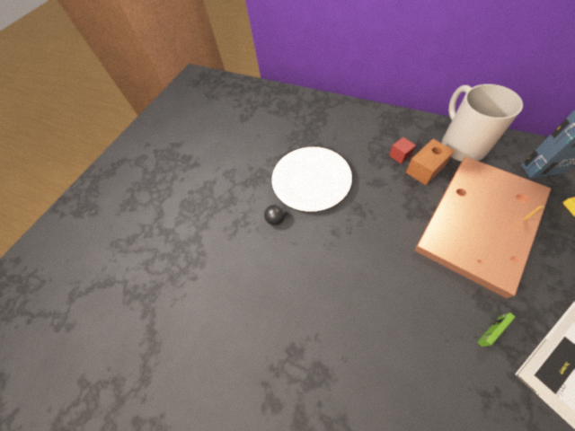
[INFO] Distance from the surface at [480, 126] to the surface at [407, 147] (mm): 108
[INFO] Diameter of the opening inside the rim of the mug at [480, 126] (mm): 76
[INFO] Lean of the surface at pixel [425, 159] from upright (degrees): 89
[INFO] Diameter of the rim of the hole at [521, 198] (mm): 16
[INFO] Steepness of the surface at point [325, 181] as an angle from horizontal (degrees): 0
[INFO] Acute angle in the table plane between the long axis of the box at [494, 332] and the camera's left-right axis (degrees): 39
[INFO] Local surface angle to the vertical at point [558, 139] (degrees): 0
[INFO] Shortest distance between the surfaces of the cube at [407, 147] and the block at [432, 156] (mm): 16
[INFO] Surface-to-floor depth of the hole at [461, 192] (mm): 13
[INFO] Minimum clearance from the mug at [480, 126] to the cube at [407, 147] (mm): 61
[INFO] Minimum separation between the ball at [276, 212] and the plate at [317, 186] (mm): 12
